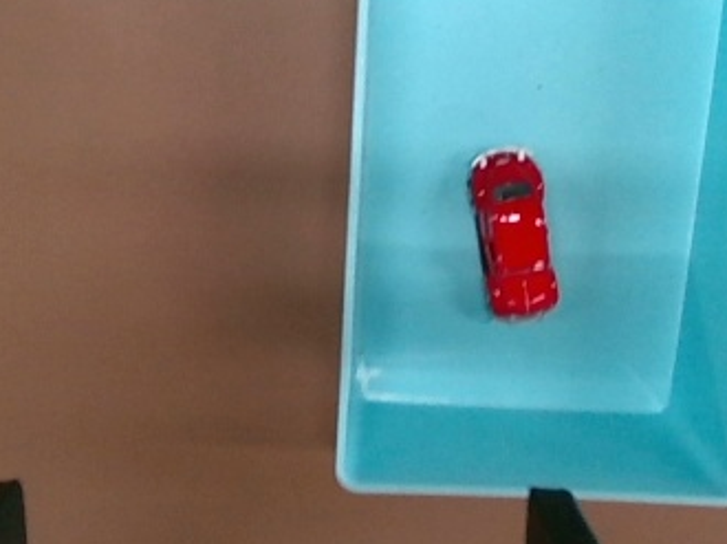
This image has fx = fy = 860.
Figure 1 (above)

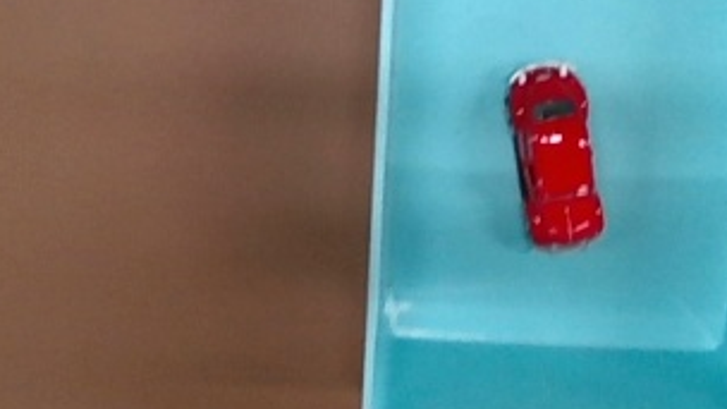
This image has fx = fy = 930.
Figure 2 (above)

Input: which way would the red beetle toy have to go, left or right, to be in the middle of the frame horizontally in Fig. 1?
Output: left
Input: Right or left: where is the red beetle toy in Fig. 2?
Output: right
